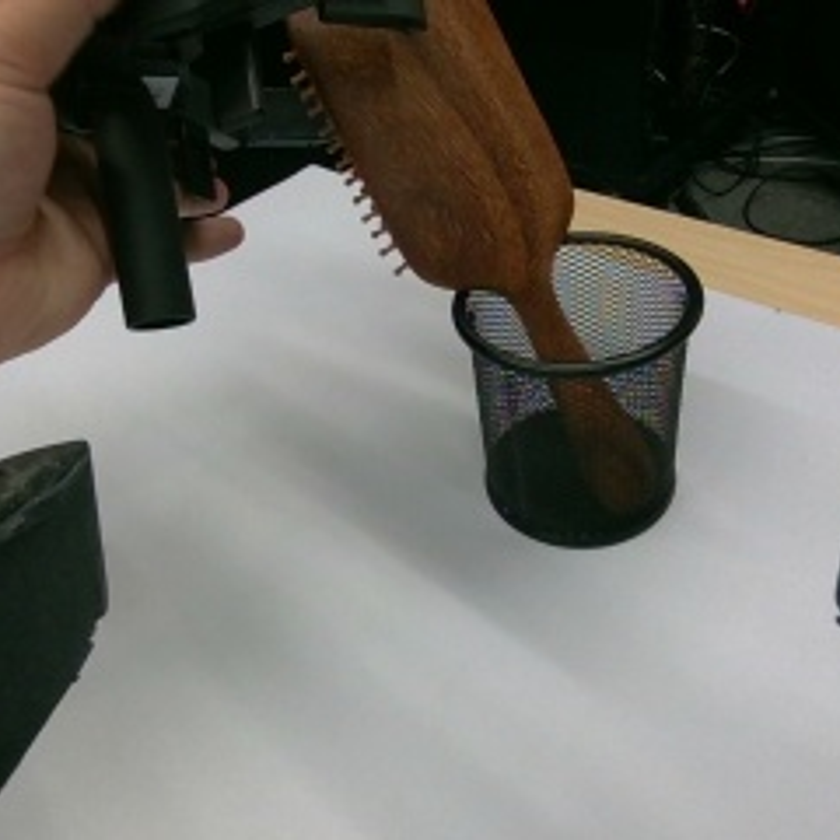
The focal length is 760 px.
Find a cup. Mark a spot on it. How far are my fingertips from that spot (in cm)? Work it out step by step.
Where the fingertips would meet: pixel (461, 463), depth ≈ 11.2 cm
Cup: pixel (628, 288), depth ≈ 30.4 cm
Forward = object depth - fingertip depth = 30.4 - 11.2 = 19.2 cm
Right of the fingertips ≈ 8.2 cm
Down from the fingertips ≈ -5.8 cm
Distance = √(forward² + right² + down²) = √(19.2² + 8.2² + (-5.8)²) = 21.7 cm
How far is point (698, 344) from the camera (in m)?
0.399
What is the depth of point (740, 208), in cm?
168.9
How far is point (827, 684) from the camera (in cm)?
25.8
